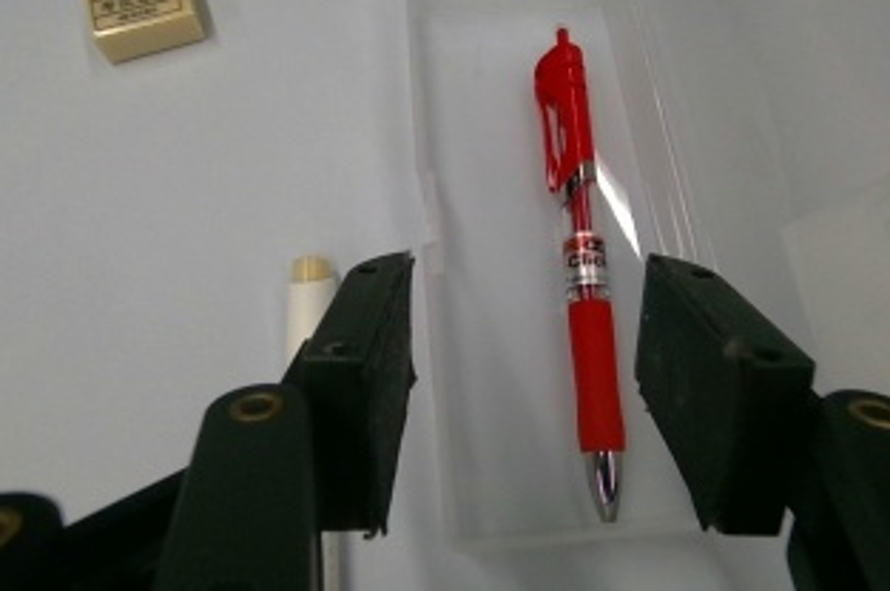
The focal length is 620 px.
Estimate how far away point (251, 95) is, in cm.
20.1
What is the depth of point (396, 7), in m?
0.216
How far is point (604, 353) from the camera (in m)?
0.159
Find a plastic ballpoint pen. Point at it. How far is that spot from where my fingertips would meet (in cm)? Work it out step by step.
Where the fingertips would meet: at (514, 291), depth ≈ 11.2 cm
Plastic ballpoint pen: at (561, 83), depth ≈ 19.1 cm
Ahead = object depth - fingertip depth = 19.1 - 11.2 = 7.9 cm
Right of the fingertips ≈ 2.1 cm
Down from the fingertips ≈ -6.0 cm
Straight-line distance = √(ahead² + right² + down²) = √(7.9² + 2.1² + (-6.0)²) = 10.1 cm
